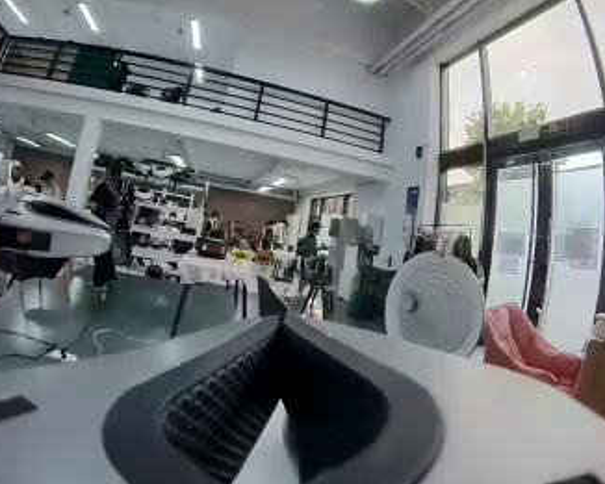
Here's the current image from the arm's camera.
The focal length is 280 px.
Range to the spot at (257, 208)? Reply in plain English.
It's about 6.89 m away.
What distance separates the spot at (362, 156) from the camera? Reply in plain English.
That's 4.72 m.
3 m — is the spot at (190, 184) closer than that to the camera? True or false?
False.
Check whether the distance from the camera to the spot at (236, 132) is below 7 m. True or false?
True.
